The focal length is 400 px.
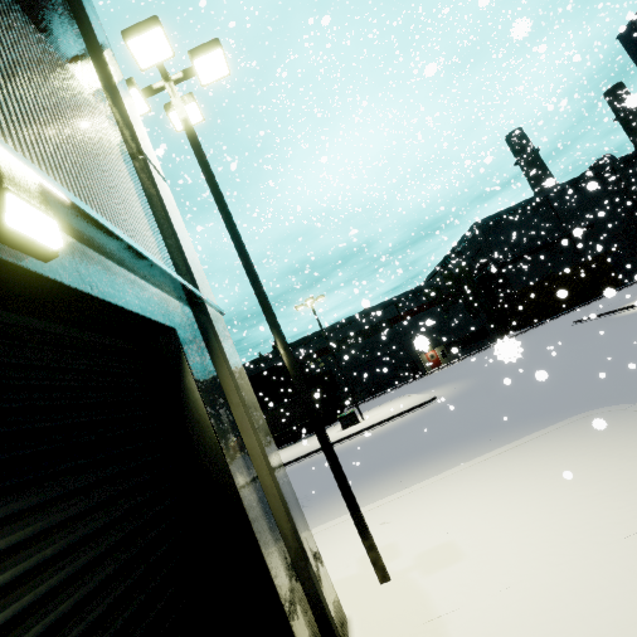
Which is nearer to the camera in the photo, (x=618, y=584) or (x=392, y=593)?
(x=618, y=584)

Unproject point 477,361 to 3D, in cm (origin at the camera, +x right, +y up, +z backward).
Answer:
(1531, -432, -4030)

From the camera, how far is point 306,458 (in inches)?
970

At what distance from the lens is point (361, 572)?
6.84 m

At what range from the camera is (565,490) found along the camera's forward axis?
22.5 feet

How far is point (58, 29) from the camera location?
5.15m

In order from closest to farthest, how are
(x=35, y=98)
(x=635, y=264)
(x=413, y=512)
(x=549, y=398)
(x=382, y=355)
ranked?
(x=35, y=98) < (x=413, y=512) < (x=549, y=398) < (x=635, y=264) < (x=382, y=355)

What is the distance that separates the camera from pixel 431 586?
5630 millimetres

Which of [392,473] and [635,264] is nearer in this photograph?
[392,473]

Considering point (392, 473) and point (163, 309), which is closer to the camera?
point (163, 309)

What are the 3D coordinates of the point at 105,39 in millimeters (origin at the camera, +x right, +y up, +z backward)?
(-3828, 4956, -7093)

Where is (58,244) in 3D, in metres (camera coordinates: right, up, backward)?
(-1.59, 0.45, -2.36)

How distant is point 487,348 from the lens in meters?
51.9

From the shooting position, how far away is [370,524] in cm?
888

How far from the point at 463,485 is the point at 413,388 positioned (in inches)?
1329

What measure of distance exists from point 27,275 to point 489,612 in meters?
5.69

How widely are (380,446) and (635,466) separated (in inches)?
503

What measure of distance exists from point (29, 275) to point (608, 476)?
8.25 m

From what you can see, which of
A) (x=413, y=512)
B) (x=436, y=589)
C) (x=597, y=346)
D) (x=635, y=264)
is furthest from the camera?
(x=635, y=264)

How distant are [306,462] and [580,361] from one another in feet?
48.3

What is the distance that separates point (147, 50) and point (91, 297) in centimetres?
632

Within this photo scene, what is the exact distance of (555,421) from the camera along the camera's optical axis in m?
11.7

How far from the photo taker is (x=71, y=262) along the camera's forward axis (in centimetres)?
275
